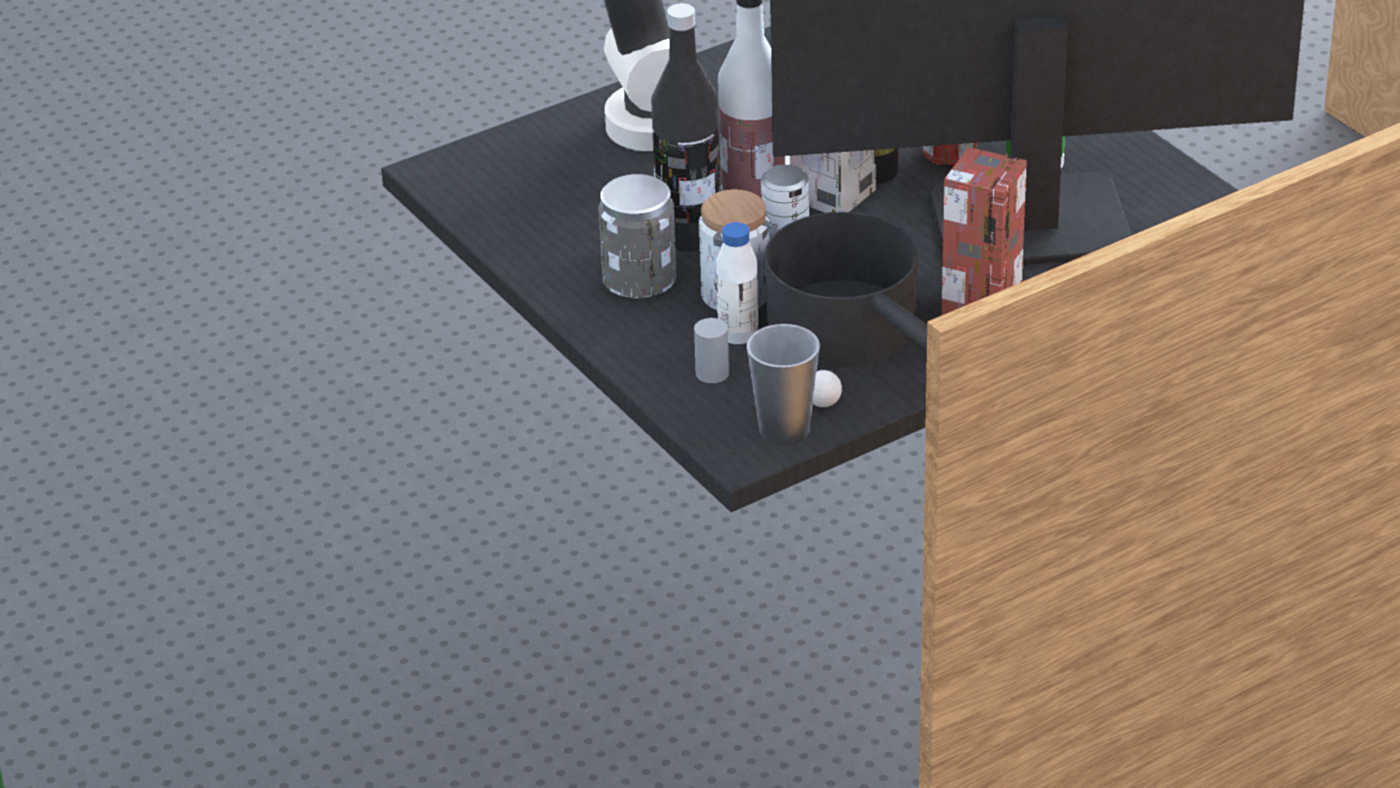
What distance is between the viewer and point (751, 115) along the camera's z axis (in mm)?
3711

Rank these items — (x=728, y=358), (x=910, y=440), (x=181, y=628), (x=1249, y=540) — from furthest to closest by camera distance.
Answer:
(x=910, y=440) > (x=181, y=628) > (x=728, y=358) > (x=1249, y=540)

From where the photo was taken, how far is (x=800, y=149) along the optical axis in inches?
145.88

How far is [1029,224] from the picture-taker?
3763 millimetres

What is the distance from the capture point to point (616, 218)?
3.636 m

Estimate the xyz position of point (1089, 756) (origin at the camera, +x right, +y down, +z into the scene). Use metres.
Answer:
(0.404, 0.376, 3.365)

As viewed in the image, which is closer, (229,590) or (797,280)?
(797,280)

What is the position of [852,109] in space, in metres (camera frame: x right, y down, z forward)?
(0.173, -0.323, 3.679)

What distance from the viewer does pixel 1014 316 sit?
9.654 ft

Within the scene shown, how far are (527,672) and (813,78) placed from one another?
0.990m

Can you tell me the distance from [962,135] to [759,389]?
467mm

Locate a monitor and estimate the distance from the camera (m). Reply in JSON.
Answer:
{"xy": [1027, 86], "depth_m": 3.649}

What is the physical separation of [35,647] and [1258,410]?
182.2 centimetres

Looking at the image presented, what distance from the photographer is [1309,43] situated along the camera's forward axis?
5.426 m

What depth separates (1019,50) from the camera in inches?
142.50

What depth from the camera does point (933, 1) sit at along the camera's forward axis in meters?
3.603

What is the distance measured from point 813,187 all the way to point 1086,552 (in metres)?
0.787

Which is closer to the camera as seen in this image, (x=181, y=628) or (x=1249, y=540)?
(x=1249, y=540)

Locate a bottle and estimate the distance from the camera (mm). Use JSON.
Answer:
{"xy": [737, 283], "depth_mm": 3574}
